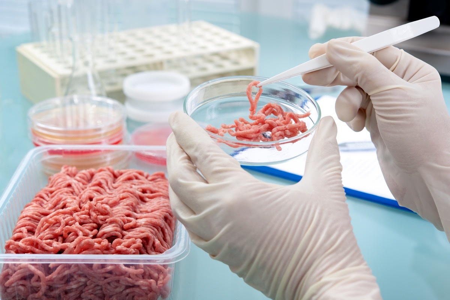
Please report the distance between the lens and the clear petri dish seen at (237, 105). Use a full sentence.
The camera is separated from the clear petri dish seen at (237, 105) by 53.7 cm.
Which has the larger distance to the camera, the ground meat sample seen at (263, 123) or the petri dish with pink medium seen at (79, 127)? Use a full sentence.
Of the ground meat sample seen at (263, 123) and the petri dish with pink medium seen at (79, 127), the one with the larger depth is the petri dish with pink medium.
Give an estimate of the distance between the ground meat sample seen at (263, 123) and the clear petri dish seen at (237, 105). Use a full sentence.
The straight-line distance between the ground meat sample seen at (263, 123) and the clear petri dish seen at (237, 105) is 5.6 cm.
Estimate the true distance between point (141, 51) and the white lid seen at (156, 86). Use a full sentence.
The distance of point (141, 51) from the white lid seen at (156, 86) is about 7.2 cm.
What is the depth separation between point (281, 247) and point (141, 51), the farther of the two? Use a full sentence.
How much farther point (141, 51) is than point (281, 247) from the camera: 33.2 cm.
